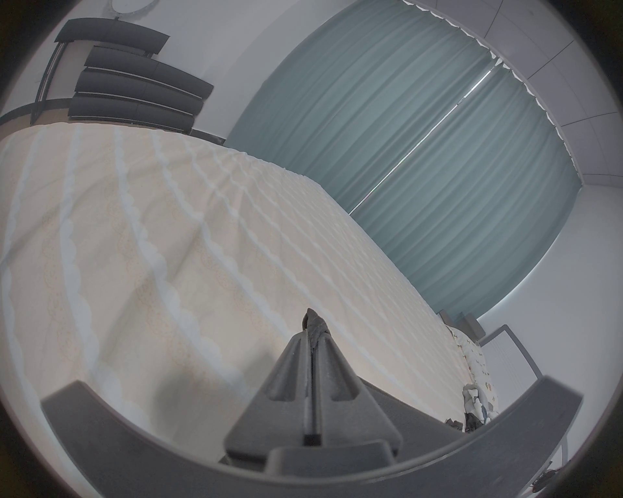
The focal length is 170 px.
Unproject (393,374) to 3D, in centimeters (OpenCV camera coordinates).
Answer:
(14.7, 22.4, 24.0)

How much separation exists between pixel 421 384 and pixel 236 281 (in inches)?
17.29

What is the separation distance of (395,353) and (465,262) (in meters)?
1.465

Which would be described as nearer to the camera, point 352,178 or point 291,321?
point 291,321

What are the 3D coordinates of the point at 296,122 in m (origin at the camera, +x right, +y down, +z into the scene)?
(-0.139, -1.223, 1.384)

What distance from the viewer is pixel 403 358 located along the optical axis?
300 millimetres

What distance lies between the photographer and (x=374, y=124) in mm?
1153

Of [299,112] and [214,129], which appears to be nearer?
[299,112]

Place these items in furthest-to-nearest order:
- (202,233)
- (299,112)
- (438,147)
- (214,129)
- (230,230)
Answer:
(214,129) → (299,112) → (438,147) → (230,230) → (202,233)

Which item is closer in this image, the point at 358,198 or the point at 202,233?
the point at 202,233

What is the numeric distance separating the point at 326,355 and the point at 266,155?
1.906 metres

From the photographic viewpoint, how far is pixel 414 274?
1353 millimetres

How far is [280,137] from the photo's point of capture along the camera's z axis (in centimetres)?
148.9

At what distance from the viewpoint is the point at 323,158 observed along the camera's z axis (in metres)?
1.398

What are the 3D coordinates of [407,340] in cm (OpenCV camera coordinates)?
(25.7, 24.3, 37.7)

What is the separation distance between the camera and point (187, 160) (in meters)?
0.259

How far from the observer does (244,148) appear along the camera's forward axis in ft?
5.503

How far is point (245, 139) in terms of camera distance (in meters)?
1.644

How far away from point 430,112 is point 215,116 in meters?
2.098

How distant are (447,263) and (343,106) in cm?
166.3

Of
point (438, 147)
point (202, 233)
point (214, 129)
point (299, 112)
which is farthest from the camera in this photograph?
point (214, 129)

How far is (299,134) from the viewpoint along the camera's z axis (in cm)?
141.2

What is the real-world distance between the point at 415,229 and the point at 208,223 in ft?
4.823
